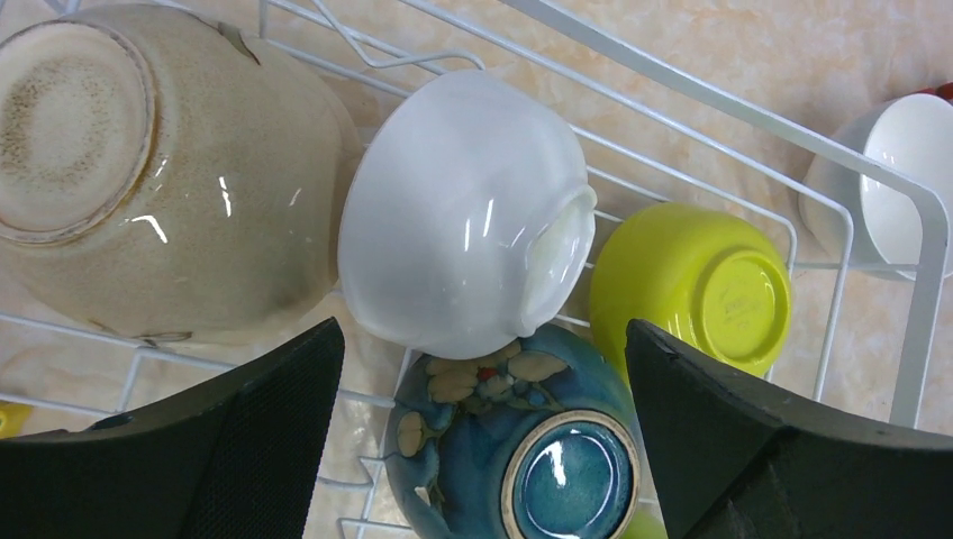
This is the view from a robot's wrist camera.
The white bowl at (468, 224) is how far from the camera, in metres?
About 0.149 metres from the camera.
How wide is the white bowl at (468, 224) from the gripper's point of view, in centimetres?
Maybe 9.0 centimetres.
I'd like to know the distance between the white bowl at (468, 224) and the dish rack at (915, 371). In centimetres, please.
roughly 22.1 centimetres
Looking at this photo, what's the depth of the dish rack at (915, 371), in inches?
It's about 8.6 inches away.
